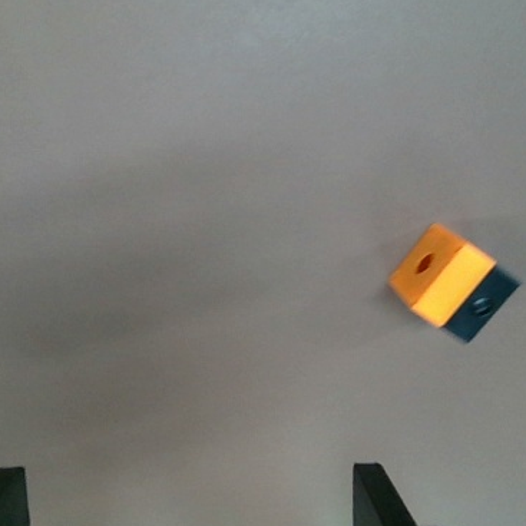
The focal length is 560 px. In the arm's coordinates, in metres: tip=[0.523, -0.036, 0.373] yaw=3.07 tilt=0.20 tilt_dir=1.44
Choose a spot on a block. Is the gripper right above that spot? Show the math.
Block: at (447, 280)
Where the gripper would land: (215, 211)
Error right in the picture ≈ 0.196 m
Error up in the picture ≈ -0.044 m
Picture right, in the arm's axes = (cos(yaw), sin(yaw)) = (cos(3.07), sin(3.07)) = (-0.997, 0.072)
Picture up, in the arm's axes = (-sin(yaw), cos(yaw)) = (-0.072, -0.997)
Move = error right × picture right + error up × picture up = 0.196 × (-0.997, 0.072) + (-0.044) × (-0.072, -0.997) = (-0.192, 0.058) m
Goal = tip + move = (0.523, -0.036) + (-0.192, 0.058) = (0.331, 0.022) m
Length of the move = √((-0.192)² + 0.058²) = 0.201 m
Lined up (within 0.02 m)? 0.201 ≥ 0.02, so no
